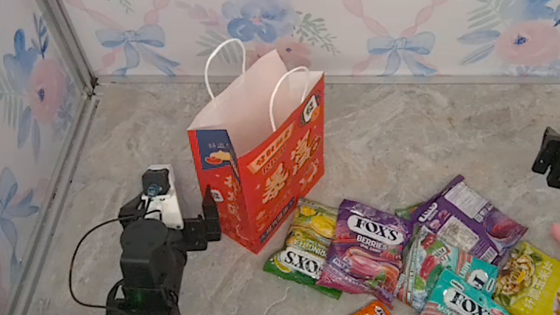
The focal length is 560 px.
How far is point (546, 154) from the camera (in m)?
0.800
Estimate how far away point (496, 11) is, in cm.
114.0
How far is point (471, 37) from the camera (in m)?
1.190
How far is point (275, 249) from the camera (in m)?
0.965
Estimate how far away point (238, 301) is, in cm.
91.8
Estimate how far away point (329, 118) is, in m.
1.167
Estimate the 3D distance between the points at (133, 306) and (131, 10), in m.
0.651
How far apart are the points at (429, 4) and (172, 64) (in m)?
0.569
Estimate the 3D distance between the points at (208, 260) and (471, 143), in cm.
55.4
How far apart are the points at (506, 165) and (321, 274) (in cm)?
43.6
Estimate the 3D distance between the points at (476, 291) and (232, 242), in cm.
41.6
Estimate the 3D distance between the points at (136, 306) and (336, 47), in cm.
70.1
